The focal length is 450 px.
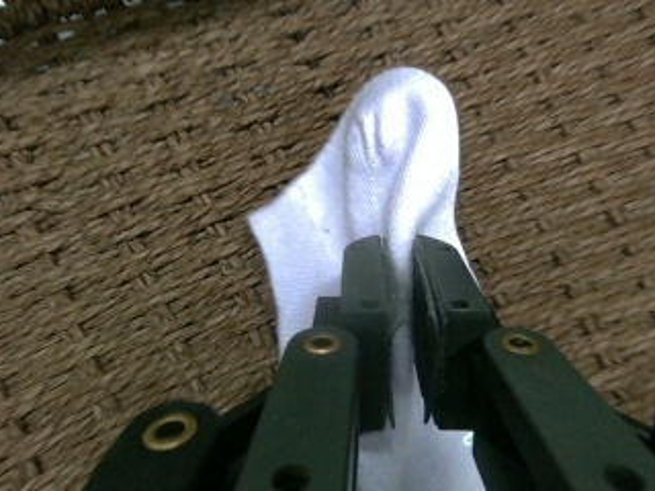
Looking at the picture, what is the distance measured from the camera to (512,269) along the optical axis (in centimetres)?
14.5

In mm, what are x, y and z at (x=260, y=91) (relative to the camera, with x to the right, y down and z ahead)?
(-23, -53, 154)

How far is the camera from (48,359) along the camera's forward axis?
13.6 cm

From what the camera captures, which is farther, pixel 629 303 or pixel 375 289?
pixel 629 303

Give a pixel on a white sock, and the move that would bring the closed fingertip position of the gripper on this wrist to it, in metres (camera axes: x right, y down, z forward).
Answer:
(385, 172), offset (-0.001, -0.027, 0.007)

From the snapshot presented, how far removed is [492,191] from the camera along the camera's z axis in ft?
0.490

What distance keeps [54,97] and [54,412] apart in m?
0.099

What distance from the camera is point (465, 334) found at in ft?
0.246

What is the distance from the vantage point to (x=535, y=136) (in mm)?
153

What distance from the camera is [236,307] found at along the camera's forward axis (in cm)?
14.1

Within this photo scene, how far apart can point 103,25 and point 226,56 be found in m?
0.042

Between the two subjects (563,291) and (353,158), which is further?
(563,291)

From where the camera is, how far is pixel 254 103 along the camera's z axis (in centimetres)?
15.2

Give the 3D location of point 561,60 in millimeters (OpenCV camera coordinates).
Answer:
(87, -69, 159)

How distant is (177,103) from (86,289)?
0.219 ft

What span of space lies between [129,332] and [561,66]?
175 mm

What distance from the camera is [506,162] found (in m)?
0.152

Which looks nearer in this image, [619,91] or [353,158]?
[353,158]
